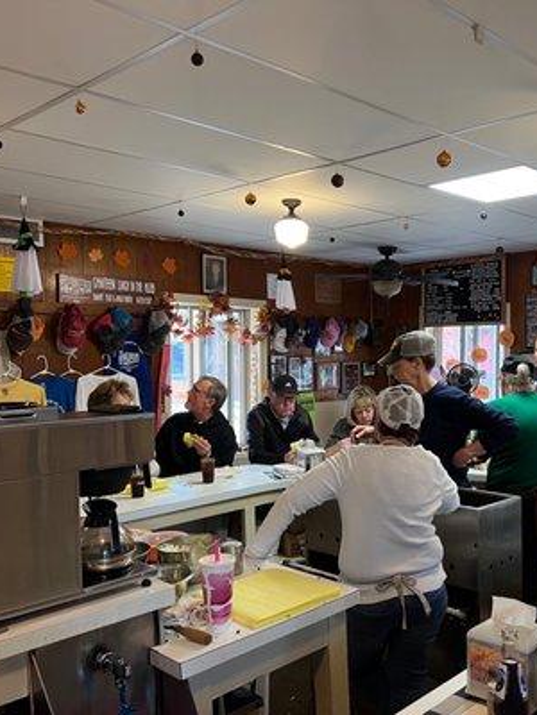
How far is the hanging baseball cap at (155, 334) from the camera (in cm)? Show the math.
Edge pixels: (160, 307), (152, 355)
Actual size: about 37.8 cm
Apparent size = sqrt((160 - 152)^2 + (355 - 307)^2) = 49 px
Focal length: about 670 px
Depth = focal length * actual size / apparent size = 670 * 37.8 / 49 = 516.9 cm
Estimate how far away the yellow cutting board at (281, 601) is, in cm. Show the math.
Edge pixels: (233, 620), (340, 584)
Actual size: about 34.1 cm
Apparent size = sqrt((340 - 233)^2 + (620 - 584)^2) = 113 px
Depth = focal length * actual size / apparent size = 670 * 34.1 / 113 = 202.2 cm
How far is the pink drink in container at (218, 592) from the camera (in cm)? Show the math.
Edge pixels: (217, 553), (221, 631)
Actual size: about 20.8 cm
Apparent size = sqrt((221 - 217)^2 + (631 - 553)^2) = 78 px
Depth = focal length * actual size / apparent size = 670 * 20.8 / 78 = 178.7 cm
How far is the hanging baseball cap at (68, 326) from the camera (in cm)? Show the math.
Edge pixels: (73, 303), (68, 356)
Actual size: about 37.1 cm
Apparent size = sqrt((73 - 68)^2 + (356 - 303)^2) = 53 px
Depth = focal length * actual size / apparent size = 670 * 37.1 / 53 = 469.0 cm
